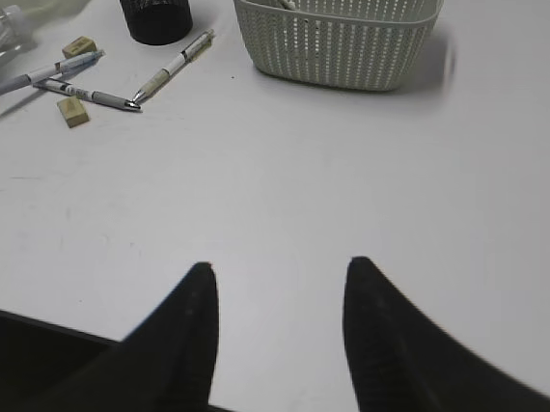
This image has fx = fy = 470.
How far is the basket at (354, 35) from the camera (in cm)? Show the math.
True span: about 18.4 cm
Edges: (242, 36), (426, 36)
Span in the image = 426 - 242 = 184 px
Distance from the camera = focal length * true span / span in the image = 470 * 18.4 / 184 = 47.0 cm
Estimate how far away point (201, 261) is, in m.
0.378
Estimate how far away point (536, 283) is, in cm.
36.3
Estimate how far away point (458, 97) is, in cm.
49.7
